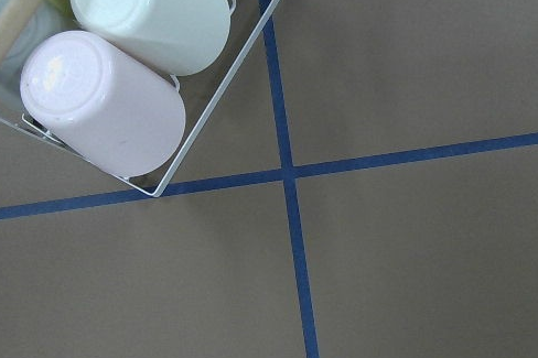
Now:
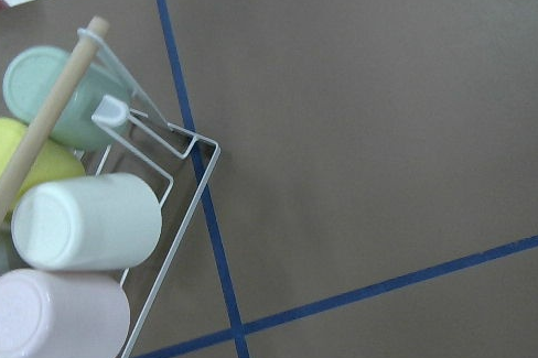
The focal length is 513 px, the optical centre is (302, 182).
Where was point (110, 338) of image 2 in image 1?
[165, 136]
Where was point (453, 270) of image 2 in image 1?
[530, 143]
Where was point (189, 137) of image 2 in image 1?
out of view
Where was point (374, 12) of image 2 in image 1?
out of view
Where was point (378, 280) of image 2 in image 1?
[447, 142]
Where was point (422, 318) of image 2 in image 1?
[488, 189]
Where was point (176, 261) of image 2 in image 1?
[230, 92]
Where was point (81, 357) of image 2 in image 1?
[133, 146]
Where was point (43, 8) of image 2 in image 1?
out of view
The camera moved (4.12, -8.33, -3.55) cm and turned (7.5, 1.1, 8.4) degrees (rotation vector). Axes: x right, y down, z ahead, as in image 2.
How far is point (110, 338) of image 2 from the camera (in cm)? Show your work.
Same point in image 1: (165, 136)
Lens distortion: small
Without the rotation = (165, 136) rotated by (-7.5, -1.1, -8.4) degrees = (154, 224)
Shift in y = 224 - 338 = -114 px
Pixels from centre = 224 - 182 = 42 px
Depth = (focal length * move down - pixels from centre * move ahead) / shift = (513 * (-8.33) - 42 * (-3.55)) / (-114) = (-4273.29 - (-149.1)) / (-114) = -4124.19 / (-114) = 36.2 cm
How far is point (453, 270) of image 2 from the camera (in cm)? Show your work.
Same point in image 1: (530, 143)
Lens distortion: small
Without the rotation = (530, 143) rotated by (-7.5, -1.1, -8.4) degrees = (514, 178)
Shift in y = 178 - 270 = -92 px
Pixels from centre = 178 - 182 = -4 px
Depth = (focal length * move down - pixels from centre * move ahead) / shift = (513 * (-8.33) - (-4) * (-3.55)) / (-92) = (-4273.29 - 14.2) / (-92) = -4287.49 / (-92) = 46.6 cm
